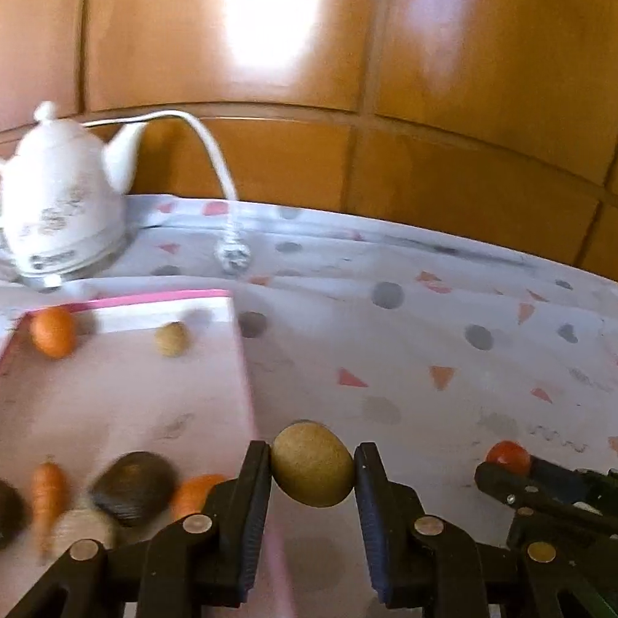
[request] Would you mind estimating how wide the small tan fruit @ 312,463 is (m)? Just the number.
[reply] 0.029
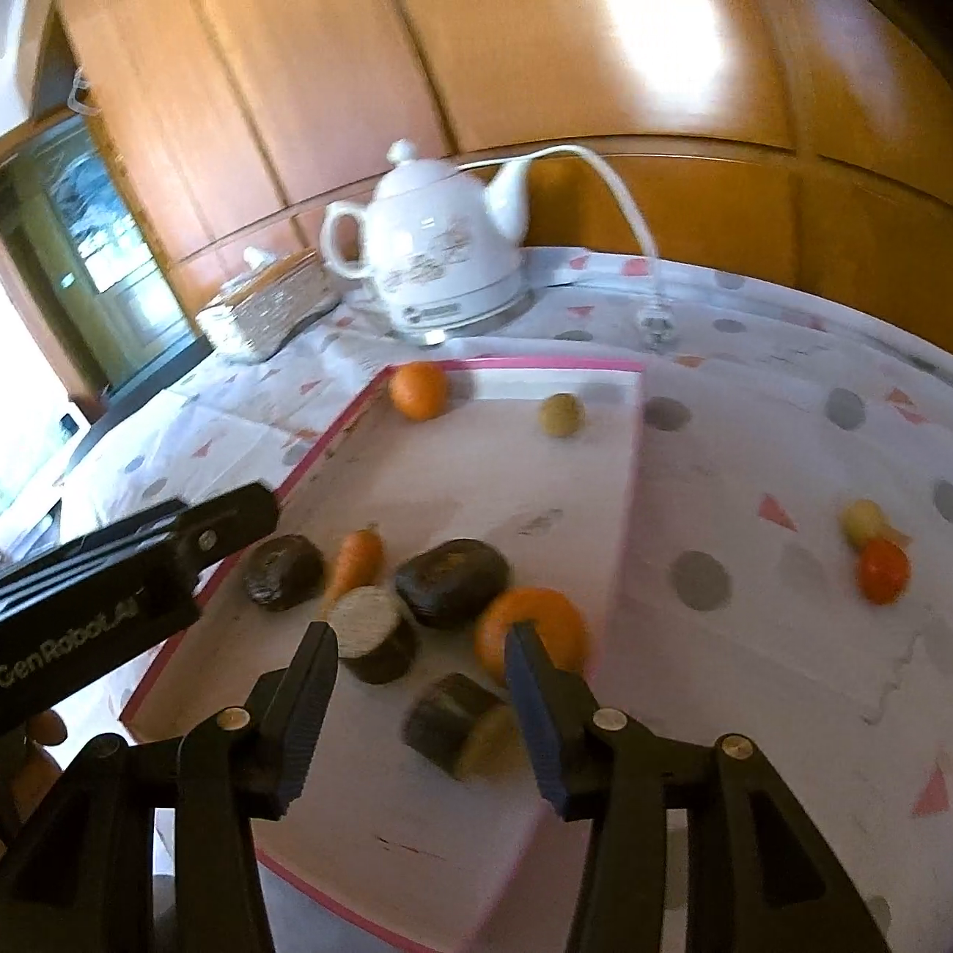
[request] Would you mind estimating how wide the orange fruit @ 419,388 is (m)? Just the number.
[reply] 0.039
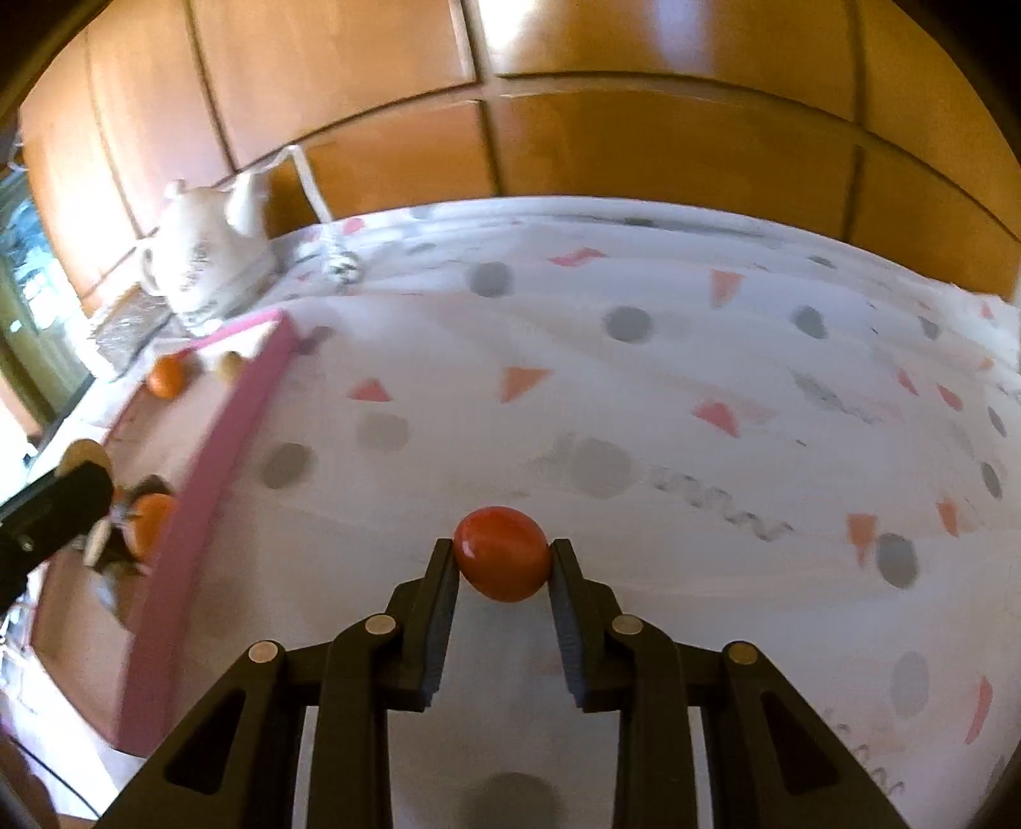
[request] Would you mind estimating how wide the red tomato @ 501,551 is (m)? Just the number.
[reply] 0.030
